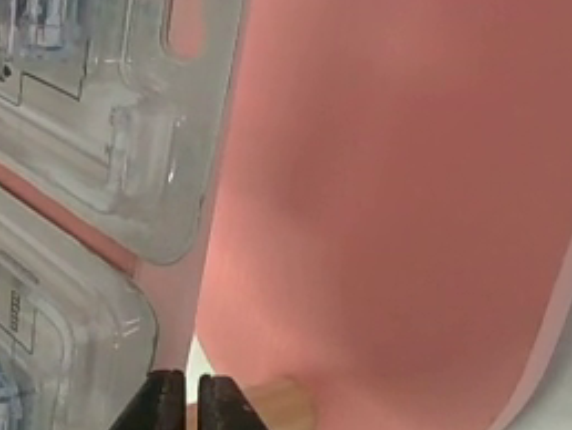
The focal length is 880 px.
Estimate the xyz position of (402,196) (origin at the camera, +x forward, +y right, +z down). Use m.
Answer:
(0.306, 0.039, -0.006)

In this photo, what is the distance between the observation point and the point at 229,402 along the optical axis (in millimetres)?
121

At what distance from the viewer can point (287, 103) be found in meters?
0.339

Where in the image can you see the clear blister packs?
(21,5)

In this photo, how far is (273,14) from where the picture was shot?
0.339m

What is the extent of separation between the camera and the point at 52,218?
15.6cm

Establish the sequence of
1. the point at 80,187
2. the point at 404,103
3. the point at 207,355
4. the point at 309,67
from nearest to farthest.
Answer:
the point at 80,187 → the point at 404,103 → the point at 309,67 → the point at 207,355

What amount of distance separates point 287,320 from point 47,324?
0.198 m

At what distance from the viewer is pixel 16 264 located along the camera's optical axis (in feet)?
0.530

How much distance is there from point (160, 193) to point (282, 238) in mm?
215

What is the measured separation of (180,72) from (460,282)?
0.614 ft

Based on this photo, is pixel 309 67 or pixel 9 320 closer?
pixel 9 320

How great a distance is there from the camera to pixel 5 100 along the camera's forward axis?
0.527 feet

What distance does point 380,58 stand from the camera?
1.008 ft

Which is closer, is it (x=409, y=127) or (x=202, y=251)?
(x=202, y=251)

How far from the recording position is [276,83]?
0.341 meters

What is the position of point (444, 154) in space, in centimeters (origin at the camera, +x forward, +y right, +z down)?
(29.3, 5.1, -2.0)

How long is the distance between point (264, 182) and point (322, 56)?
5.6cm
